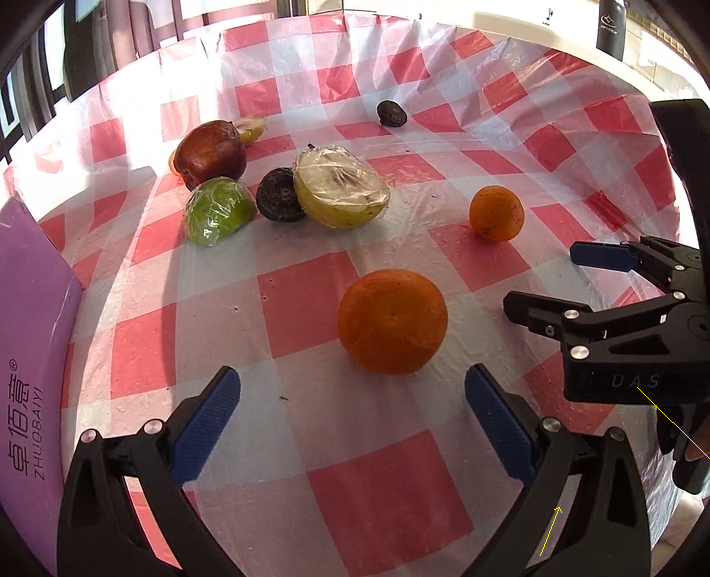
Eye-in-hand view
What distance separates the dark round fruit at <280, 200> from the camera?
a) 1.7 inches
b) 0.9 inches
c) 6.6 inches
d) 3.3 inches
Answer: c)
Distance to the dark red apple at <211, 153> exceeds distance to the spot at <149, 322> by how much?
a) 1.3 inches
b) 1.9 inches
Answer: a)
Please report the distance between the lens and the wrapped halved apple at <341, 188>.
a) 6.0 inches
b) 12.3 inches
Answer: a)
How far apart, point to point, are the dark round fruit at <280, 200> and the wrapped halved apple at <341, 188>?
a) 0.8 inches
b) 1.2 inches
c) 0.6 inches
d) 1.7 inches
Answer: d)
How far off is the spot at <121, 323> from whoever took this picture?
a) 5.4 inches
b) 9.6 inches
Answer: a)
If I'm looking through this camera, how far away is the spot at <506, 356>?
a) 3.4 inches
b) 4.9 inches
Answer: b)
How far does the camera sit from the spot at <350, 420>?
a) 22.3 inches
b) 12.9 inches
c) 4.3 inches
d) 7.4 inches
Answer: c)
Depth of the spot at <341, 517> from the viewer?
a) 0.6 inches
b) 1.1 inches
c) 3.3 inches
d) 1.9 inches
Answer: c)
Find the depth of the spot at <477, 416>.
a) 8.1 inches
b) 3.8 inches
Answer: b)
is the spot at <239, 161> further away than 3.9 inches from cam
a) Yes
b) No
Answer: a)
